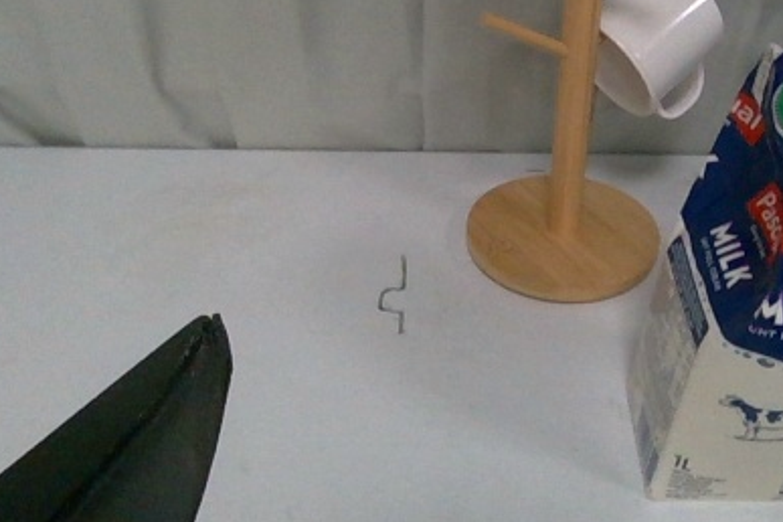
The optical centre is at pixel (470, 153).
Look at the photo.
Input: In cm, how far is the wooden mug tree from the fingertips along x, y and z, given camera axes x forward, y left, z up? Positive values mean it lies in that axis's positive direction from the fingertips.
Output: (41.6, -5.0, -3.2)
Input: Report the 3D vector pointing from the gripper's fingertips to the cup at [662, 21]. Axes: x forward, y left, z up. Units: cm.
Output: (35.8, -10.0, 9.7)
